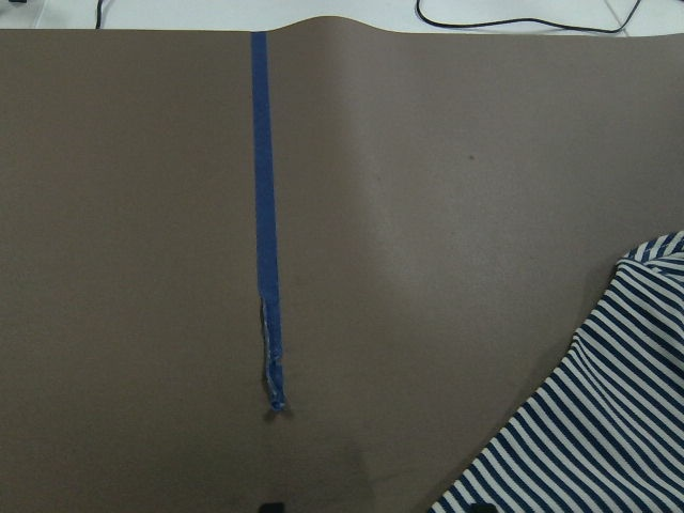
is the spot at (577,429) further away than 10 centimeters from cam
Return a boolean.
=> true
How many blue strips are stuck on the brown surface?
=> There is one blue strip on the brown surface.
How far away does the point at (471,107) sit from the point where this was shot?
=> 31.7 centimeters
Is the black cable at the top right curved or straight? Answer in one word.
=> Curved
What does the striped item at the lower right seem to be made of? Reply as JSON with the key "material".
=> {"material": "fabric"}
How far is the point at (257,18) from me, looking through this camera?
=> 51.6 centimeters
